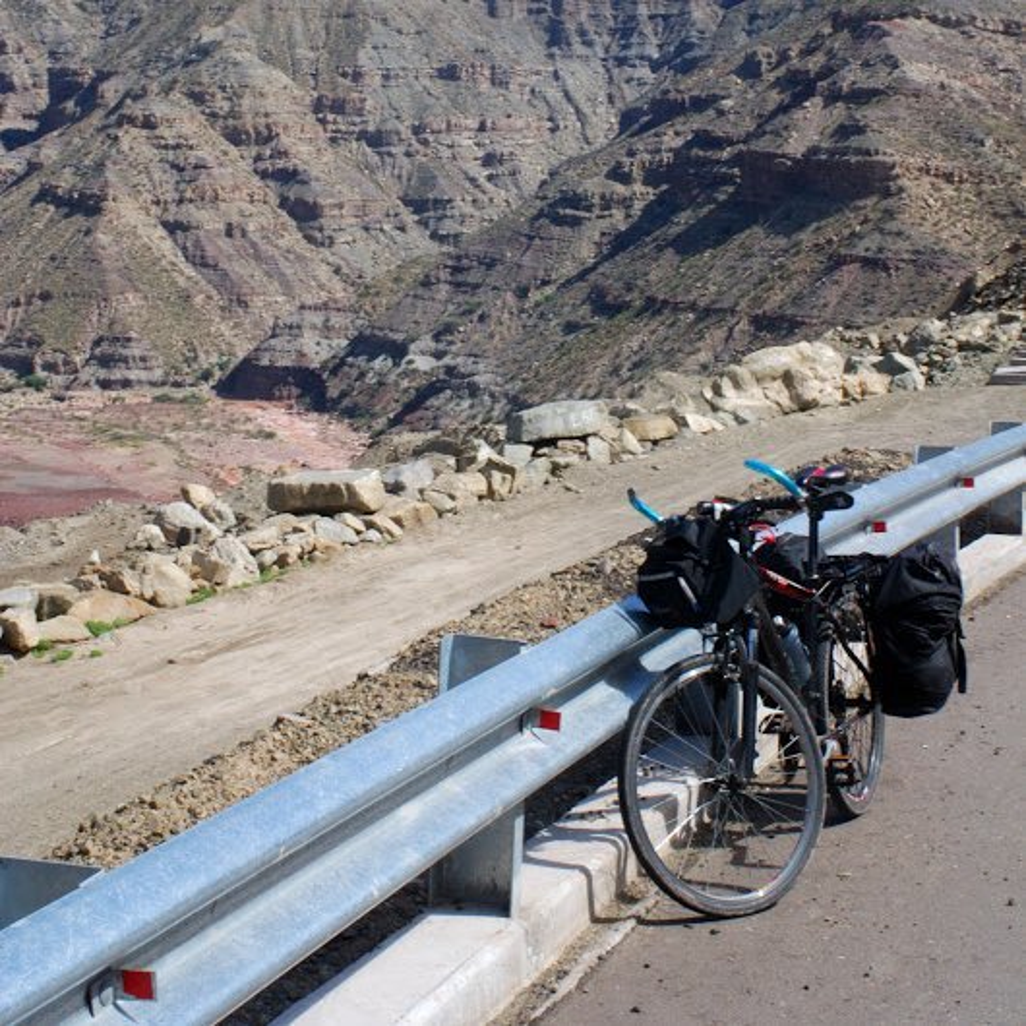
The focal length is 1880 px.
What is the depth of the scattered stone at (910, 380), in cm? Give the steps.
Opposite edges: (891, 381), (925, 381)
True size ≈ 34.5 cm
Size in pixels = 925 − 891 = 34 px
Distance from the camera = focal length × true size / size in pixels = 1880 × 34.5 / 34 = 1907.6 cm
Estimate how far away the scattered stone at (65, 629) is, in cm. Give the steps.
Opposite edges: (38, 630), (89, 628)
True size ≈ 30.6 cm
Size in pixels = √((89 − 38)² + (630 − 628)²) = 51 px
Distance from the camera = focal length × true size / size in pixels = 1880 × 30.6 / 51 = 1128.0 cm
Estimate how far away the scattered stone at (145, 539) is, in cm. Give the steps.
Opposite edges: (128, 542), (167, 542)
True size ≈ 34.3 cm
Size in pixels = 167 − 128 = 39 px
Distance from the camera = focal length × true size / size in pixels = 1880 × 34.3 / 39 = 1653.4 cm
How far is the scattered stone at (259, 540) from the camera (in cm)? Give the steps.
Opposite edges: (244, 544), (280, 531)
True size ≈ 28.2 cm
Size in pixels = √((280 − 244)² + (544 − 531)²) = 38 px
Distance from the camera = focal length × true size / size in pixels = 1880 × 28.2 / 38 = 1395.2 cm
